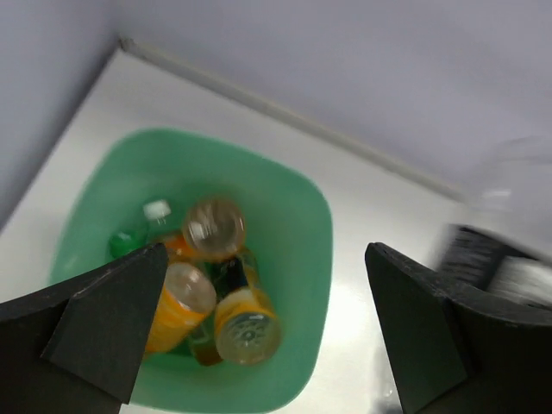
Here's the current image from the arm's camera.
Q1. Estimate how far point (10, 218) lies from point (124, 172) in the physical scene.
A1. About 27.1 cm apart.

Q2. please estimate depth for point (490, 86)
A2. Estimated at 50.9 cm.

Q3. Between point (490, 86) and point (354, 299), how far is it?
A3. Best guess: 39.8 cm.

